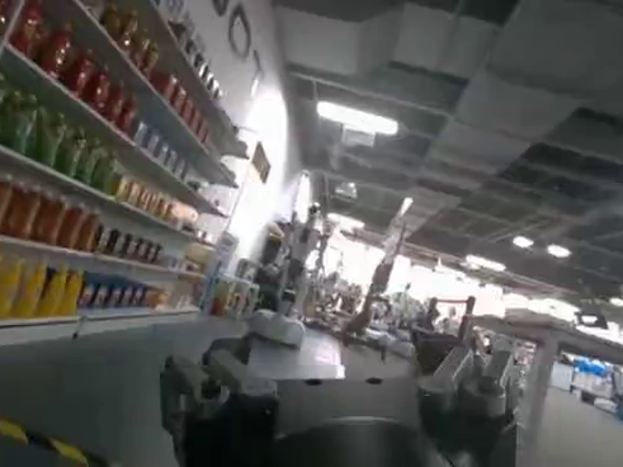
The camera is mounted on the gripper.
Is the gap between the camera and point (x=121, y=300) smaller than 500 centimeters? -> Yes.
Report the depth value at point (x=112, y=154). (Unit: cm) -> Approximately 221.6 centimeters.
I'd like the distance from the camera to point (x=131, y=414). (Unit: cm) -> Close to 147.3 centimeters.
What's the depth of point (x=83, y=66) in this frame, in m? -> Somewhere near 1.754 meters.
